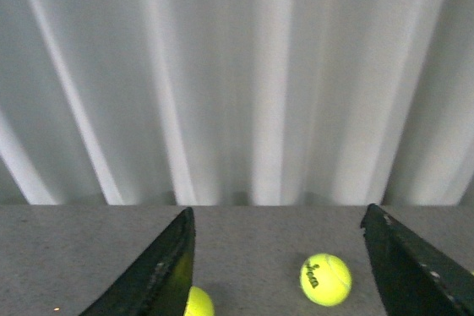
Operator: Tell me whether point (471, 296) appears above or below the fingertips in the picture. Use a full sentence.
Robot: In the picture, point (471, 296) is below the fingertips.
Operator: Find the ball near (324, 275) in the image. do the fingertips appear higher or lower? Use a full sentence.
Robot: The fingertips are higher in the image.
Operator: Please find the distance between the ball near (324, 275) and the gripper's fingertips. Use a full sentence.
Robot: The gap from the gripper tips to the ball near (324, 275) is around 396 mm.
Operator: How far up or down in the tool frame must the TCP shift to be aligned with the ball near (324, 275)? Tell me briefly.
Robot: Shift 305 mm down.
